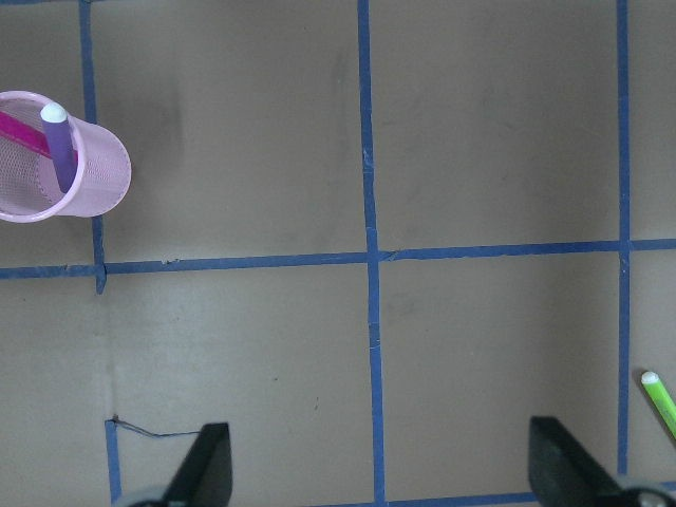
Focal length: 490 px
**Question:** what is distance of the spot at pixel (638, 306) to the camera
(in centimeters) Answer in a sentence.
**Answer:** The depth is 46.5 centimeters.

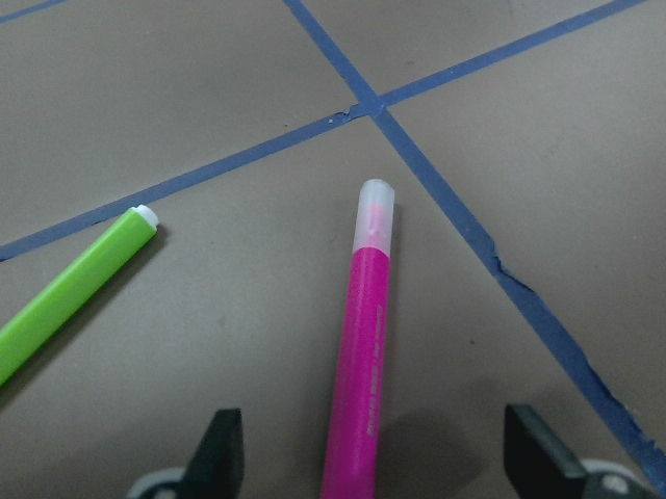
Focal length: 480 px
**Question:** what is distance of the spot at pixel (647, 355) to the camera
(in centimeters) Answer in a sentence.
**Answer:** The depth is 16.5 centimeters.

